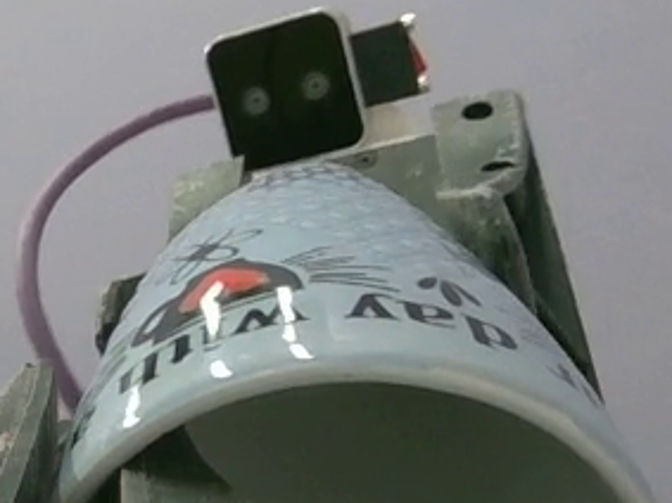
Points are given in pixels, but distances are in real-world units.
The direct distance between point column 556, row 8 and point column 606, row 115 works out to 0.076 m.
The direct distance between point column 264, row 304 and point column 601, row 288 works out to 0.639 m.
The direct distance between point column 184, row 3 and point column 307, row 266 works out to 0.593 m.
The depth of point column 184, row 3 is 0.682 m.
